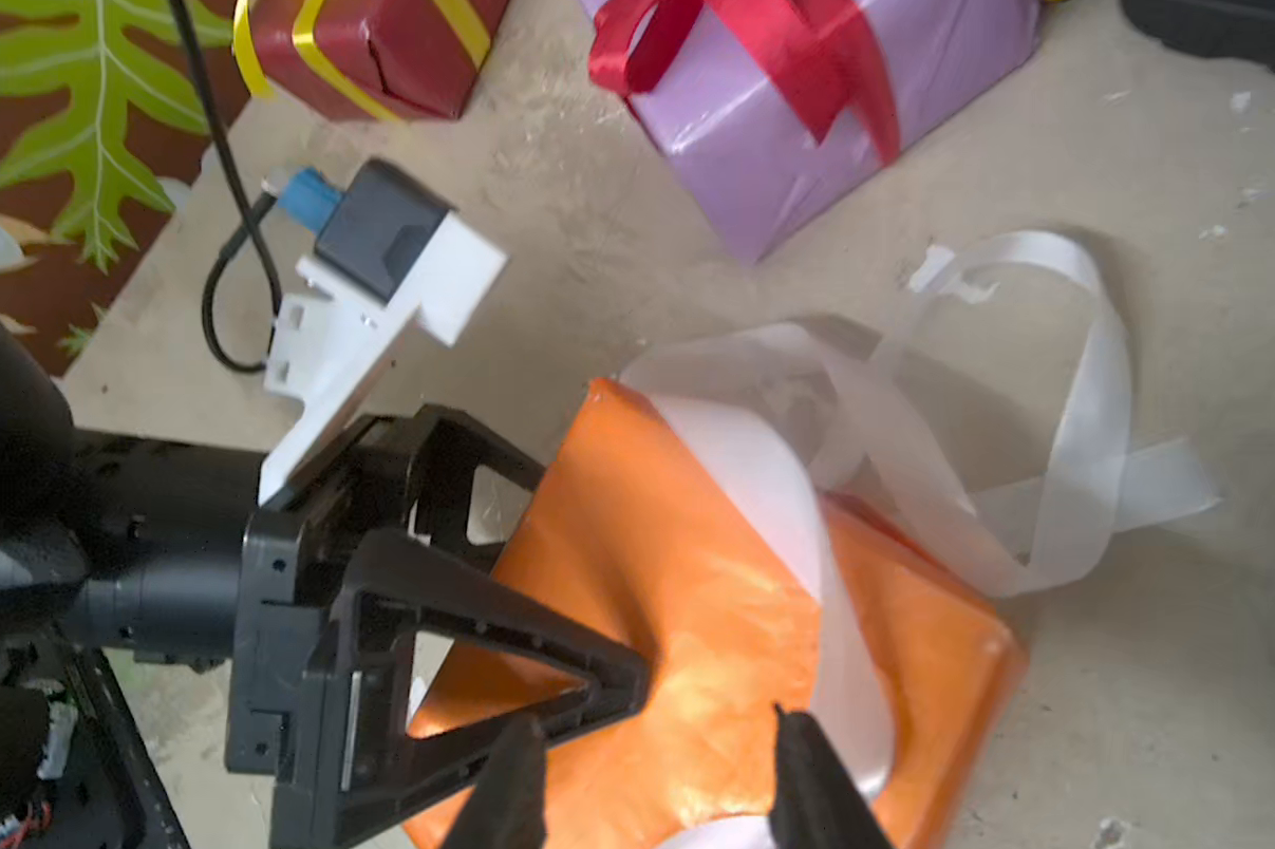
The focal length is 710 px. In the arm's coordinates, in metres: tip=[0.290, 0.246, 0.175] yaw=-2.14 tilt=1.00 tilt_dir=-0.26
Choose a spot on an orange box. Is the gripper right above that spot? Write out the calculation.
Orange box: at (633, 547)
Going straight down, the gripper lands at: (878, 745)
Gap right in the picture ≈ -0.047 m
Gap up in the picture ≈ 0.047 m
Picture right, in the arm's axes = (cos(yaw), sin(yaw)) = (cos(-2.14), sin(-2.14)) = (-0.539, -0.842)
Picture up, in the arm's axes = (-sin(yaw), cos(yaw)) = (0.842, -0.539)
Move = gap right × picture right + gap up × picture up = -0.047 × (-0.539, -0.842) + 0.047 × (0.842, -0.539) = (0.065, 0.014) m
New position = tip + move = (0.290, 0.246) + (0.065, 0.014) = (0.355, 0.260) m
Length of the move = √(0.065² + 0.014²) = 0.066 m
Lined up (within 0.02 m)? 0.066 ≥ 0.02, so no
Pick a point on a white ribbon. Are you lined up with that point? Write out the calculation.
White ribbon: at (1105, 490)
Going straight down, the gripper lands at: (878, 745)
Gap right in the picture ≈ 0.079 m
Gap up in the picture ≈ 0.067 m
Picture right, in the arm's axes = (cos(yaw), sin(yaw)) = (cos(-2.14), sin(-2.14)) = (-0.539, -0.842)
Picture up, in the arm's axes = (-sin(yaw), cos(yaw)) = (0.842, -0.539)
Move = gap right × picture right + gap up × picture up = 0.079 × (-0.539, -0.842) + 0.067 × (0.842, -0.539) = (0.014, -0.103) m
New position = tip + move = (0.290, 0.246) + (0.014, -0.103) = (0.304, 0.143) m
Length of the move = √(0.014² + (-0.103)²) = 0.104 m
Lined up (within 0.02 m)? 0.104 ≥ 0.02, so no
